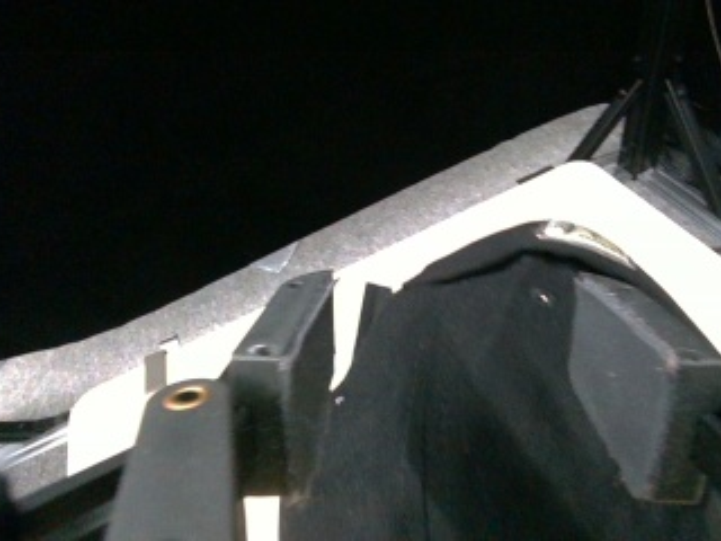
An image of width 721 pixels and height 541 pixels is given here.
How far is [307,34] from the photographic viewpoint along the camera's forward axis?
3.185 ft

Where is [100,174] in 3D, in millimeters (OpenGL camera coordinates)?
(-515, 191, -1019)

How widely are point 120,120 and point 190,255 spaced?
0.362m

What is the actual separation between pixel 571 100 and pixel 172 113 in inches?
39.81

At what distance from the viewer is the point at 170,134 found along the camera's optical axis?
1.011 m

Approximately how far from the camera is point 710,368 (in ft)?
0.209

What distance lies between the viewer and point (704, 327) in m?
0.373

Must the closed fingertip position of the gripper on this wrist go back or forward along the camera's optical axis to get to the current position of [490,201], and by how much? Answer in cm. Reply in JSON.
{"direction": "forward", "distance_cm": 42.1}

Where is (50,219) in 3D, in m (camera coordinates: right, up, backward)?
(-0.628, 0.103, -1.051)

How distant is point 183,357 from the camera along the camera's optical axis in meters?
0.499

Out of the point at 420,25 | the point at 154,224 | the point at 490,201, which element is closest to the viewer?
the point at 490,201

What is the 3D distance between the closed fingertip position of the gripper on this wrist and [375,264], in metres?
0.409

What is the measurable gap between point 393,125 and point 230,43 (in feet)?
1.338

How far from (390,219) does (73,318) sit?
82.5 centimetres

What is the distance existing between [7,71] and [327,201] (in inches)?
26.00

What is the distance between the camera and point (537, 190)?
524 mm

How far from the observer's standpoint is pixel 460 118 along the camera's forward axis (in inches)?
48.40

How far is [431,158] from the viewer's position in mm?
1286

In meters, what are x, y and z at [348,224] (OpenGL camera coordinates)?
(-0.031, 0.128, -1.369)

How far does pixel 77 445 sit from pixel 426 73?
0.982 m

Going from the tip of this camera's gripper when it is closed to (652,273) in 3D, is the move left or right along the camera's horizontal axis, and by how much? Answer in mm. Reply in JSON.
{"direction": "right", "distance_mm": 242}

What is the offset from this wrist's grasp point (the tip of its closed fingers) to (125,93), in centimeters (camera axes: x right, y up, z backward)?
(-44.8, 33.3, -82.3)

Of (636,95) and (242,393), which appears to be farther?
(636,95)

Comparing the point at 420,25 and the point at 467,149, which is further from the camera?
the point at 467,149

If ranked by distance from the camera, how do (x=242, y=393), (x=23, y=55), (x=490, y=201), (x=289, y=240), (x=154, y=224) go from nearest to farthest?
(x=242, y=393)
(x=490, y=201)
(x=23, y=55)
(x=154, y=224)
(x=289, y=240)

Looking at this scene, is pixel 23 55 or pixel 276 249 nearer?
pixel 23 55

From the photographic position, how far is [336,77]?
105.0 cm
